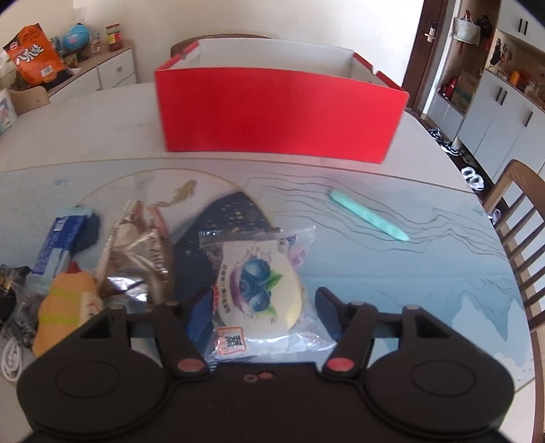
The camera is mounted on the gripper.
Q1. Pick the farther one: the mint pen @ <368, 215> or the blueberry pastry bag @ <259, 290>. Use a full sentence.
A1. In terms of distance to the camera, between the mint pen @ <368, 215> and the blueberry pastry bag @ <259, 290> the larger belongs to the mint pen.

Q2. depth of the table @ <426, 266>
Use a full sentence.
A2. The estimated depth of the table @ <426, 266> from the camera is 211 millimeters.

Q3. In this picture, how far from the camera is the spot at pixel <246, 107>? Use a full sentence.
A3. From the viewpoint of this photo, the spot at pixel <246, 107> is 245 millimeters away.

Q4. Between the spot at pixel <107, 88> and the spot at pixel <347, 421>, which is further from where the shot was taken? Use a full sentence.
A4. Looking at the spot at pixel <347, 421> and the spot at pixel <107, 88>, the one further back is the spot at pixel <107, 88>.

Q5. Can you estimate how far the blueberry pastry bag @ <259, 290> is from the mint pen @ <368, 215>? Use a full sentence.
A5. A string stretched from the mint pen @ <368, 215> to the blueberry pastry bag @ <259, 290> would measure 159 millimeters.

